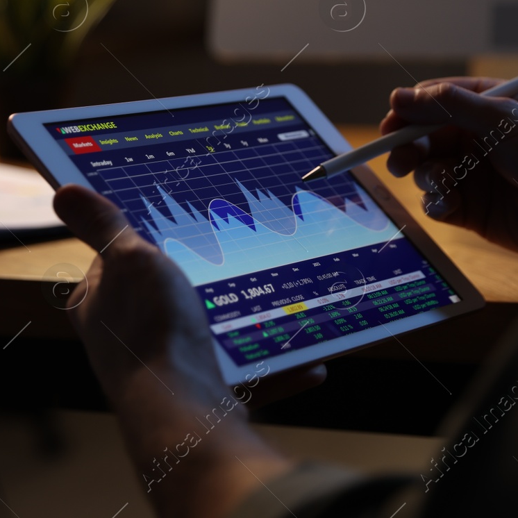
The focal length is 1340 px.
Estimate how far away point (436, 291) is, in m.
0.765
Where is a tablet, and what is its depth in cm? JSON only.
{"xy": [256, 221], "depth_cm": 76.0}
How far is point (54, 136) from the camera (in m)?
0.749
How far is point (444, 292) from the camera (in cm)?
76.6
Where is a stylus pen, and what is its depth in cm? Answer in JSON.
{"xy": [412, 130], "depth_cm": 83.6}
